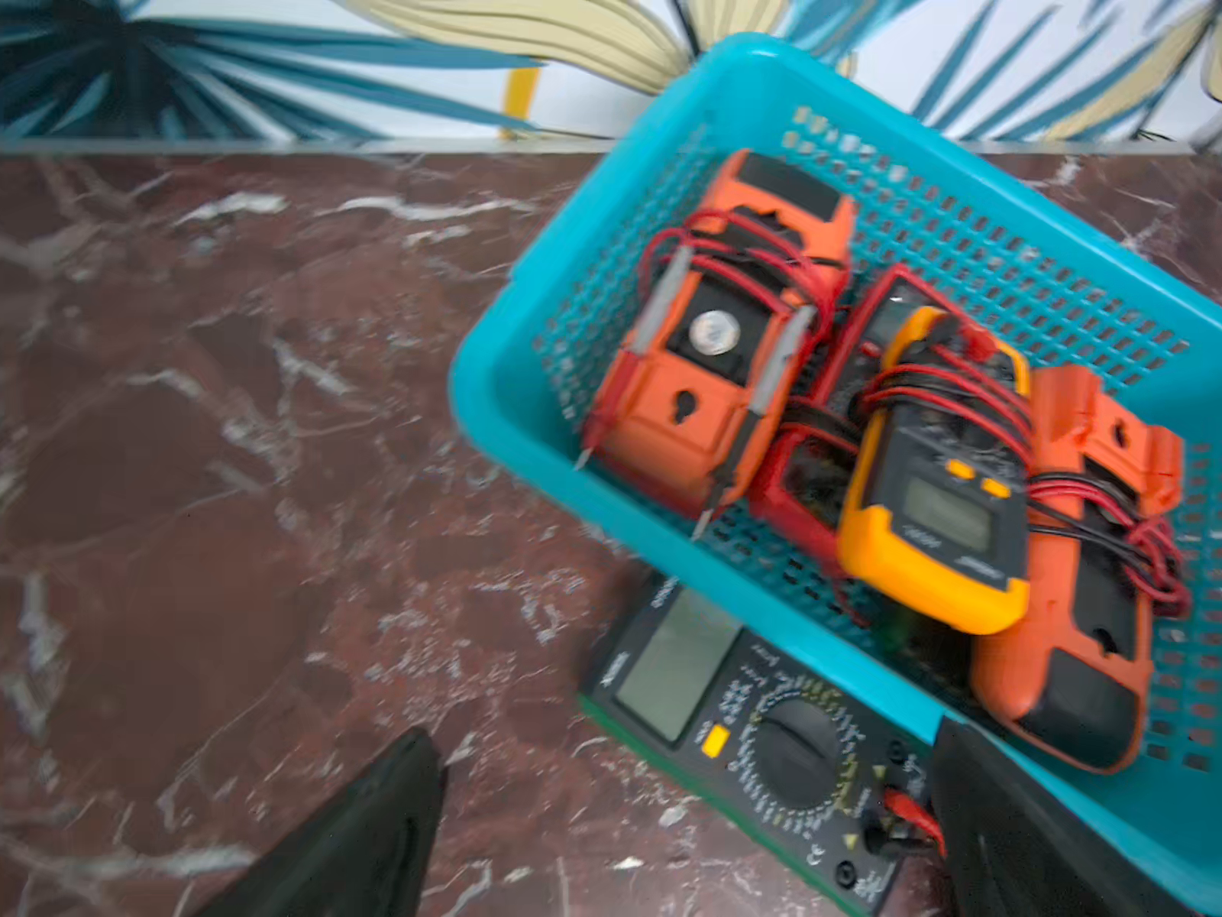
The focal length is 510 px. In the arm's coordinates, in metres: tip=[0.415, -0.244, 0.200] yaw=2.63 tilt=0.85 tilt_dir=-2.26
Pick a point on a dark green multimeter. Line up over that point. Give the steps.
Dark green multimeter: pixel (749, 738)
Going straight down, the gripper lands at: (617, 698)
Offset right in the picture ≈ 0.062 m
Offset up in the picture ≈ -0.017 m
Picture right, in the arm's axes = (cos(yaw), sin(yaw)) = (cos(2.63), sin(2.63)) = (-0.872, 0.490)
Picture up, in the arm's axes = (-sin(yaw), cos(yaw)) = (-0.490, -0.872)
Move = offset right × picture right + offset up × picture up = 0.062 × (-0.872, 0.490) + (-0.017) × (-0.490, -0.872) = (-0.046, 0.045) m
Target = tip + move = (0.415, -0.244) + (-0.046, 0.045) = (0.369, -0.199) m
Distance to move = √((-0.046)² + 0.045²) = 0.064 m
Lined up already (within 0.02 m)? 0.064 ≥ 0.02, so no
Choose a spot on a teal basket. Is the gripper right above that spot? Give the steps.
Teal basket: pixel (480, 381)
Going straight down, the gripper lands at: (617, 698)
Offset right in the picture ≈ -0.063 m
Offset up in the picture ≈ 0.107 m
Picture right, in the arm's axes = (cos(yaw), sin(yaw)) = (cos(2.63), sin(2.63)) = (-0.872, 0.490)
Picture up, in the arm's axes = (-sin(yaw), cos(yaw)) = (-0.490, -0.872)
Move = offset right × picture right + offset up × picture up = -0.063 × (-0.872, 0.490) + 0.107 × (-0.490, -0.872) = (0.003, -0.124) m
Target = tip + move = (0.415, -0.244) + (0.003, -0.124) = (0.418, -0.368) m
Distance to move = √(0.003² + (-0.124)²) = 0.124 m
Lined up (within 0.02 m)? 0.124 ≥ 0.02, so no
